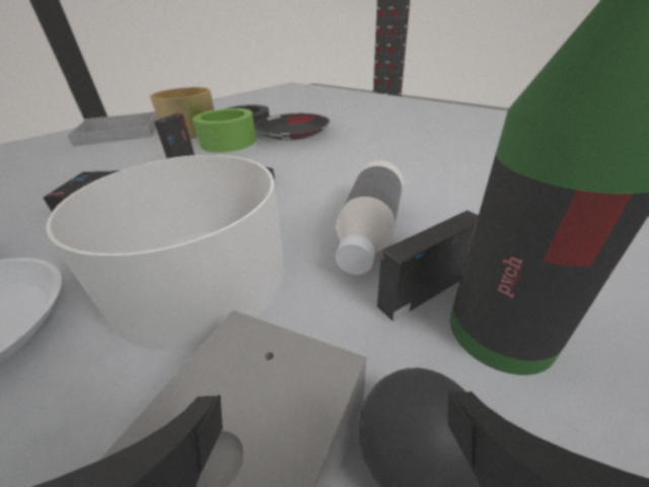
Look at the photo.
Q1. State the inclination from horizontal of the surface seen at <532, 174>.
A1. 89°

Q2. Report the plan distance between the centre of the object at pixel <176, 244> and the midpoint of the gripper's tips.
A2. 7.8in

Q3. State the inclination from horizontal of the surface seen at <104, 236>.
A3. 89°

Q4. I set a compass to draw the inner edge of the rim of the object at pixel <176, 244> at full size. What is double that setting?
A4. 5.7in

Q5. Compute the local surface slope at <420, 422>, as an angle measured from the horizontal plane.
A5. 21°

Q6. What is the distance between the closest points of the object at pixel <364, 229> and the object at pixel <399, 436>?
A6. 3.9in

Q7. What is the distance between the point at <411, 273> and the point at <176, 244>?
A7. 9.1in

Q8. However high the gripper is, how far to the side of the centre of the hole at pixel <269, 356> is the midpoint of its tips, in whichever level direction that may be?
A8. 2.5in

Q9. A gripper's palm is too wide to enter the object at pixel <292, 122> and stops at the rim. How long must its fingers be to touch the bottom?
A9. 0.6in

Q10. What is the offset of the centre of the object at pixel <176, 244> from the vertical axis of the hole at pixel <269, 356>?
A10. 5.4in

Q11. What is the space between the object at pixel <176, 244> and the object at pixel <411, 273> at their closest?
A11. 3.1in

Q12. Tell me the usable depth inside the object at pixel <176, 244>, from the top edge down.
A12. 3.2in

